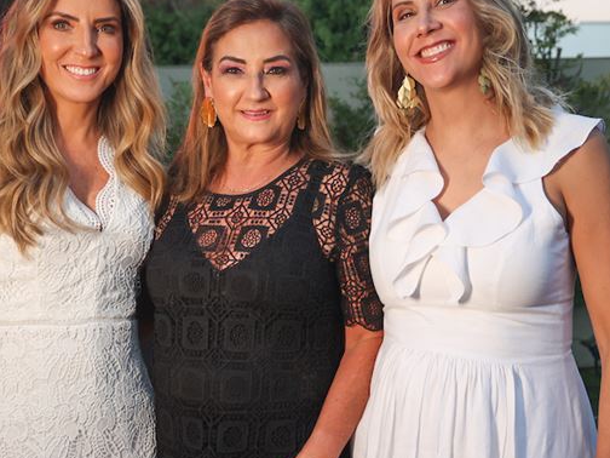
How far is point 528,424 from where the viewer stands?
1.93 metres

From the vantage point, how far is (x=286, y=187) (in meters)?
2.21

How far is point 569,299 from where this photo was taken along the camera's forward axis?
6.66 feet

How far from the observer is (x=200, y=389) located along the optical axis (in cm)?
212

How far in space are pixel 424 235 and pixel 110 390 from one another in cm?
77

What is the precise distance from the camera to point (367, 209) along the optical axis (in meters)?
2.18

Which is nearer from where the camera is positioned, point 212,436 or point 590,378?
point 212,436

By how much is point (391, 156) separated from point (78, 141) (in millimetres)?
762

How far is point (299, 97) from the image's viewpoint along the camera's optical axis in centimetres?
229

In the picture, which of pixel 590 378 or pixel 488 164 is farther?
pixel 590 378

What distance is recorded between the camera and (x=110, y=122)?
242 centimetres

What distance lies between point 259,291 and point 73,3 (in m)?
0.80

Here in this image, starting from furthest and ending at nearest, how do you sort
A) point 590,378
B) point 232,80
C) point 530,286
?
point 590,378, point 232,80, point 530,286

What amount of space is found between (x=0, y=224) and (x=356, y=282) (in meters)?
0.78

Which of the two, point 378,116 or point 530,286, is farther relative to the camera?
point 378,116

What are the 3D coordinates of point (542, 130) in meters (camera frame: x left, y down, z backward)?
(-0.48, -0.20, -2.01)

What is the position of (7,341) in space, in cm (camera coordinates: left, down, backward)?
(65, 24, -209)

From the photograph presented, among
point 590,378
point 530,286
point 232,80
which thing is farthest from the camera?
point 590,378

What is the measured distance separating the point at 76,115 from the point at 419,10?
854 mm

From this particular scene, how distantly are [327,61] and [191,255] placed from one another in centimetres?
841

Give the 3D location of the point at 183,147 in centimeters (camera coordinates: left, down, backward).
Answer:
(31, -21, -244)

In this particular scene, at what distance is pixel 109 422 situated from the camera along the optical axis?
84.0 inches

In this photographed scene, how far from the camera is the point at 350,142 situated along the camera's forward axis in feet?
25.6
